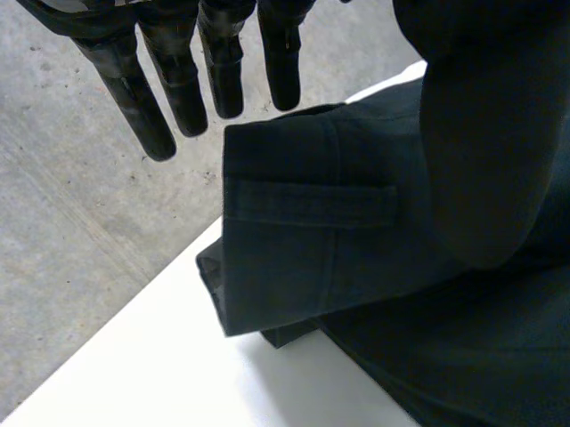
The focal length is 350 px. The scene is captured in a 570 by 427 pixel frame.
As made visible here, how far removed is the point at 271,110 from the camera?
75.7 cm

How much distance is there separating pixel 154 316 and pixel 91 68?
408 millimetres

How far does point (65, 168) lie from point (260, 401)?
19.13 inches

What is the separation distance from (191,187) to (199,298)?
0.954ft

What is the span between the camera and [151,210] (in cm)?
60.3

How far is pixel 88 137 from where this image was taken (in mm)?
551

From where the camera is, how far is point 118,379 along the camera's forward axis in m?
0.36

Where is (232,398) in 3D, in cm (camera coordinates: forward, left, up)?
(24.0, 3.7, -12.5)

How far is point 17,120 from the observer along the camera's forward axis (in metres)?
0.50

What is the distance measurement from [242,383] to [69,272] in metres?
0.41

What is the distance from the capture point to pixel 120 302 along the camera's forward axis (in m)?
0.57

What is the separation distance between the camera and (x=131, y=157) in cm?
58.7

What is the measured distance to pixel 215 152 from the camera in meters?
0.68

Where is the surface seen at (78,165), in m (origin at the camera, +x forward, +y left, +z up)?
(0.542, 0.323, 0.079)

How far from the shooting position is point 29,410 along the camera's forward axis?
447mm

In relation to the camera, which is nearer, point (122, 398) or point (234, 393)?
point (234, 393)

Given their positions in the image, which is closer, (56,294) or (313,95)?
(56,294)

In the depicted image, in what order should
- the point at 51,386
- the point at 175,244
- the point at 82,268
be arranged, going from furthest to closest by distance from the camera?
the point at 175,244 → the point at 82,268 → the point at 51,386

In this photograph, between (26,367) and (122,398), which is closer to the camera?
(122,398)

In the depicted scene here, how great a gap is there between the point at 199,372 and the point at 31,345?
366 millimetres

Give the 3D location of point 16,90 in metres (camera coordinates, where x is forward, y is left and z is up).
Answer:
(0.500, 0.388, 0.182)

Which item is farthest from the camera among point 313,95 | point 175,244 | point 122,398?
point 313,95
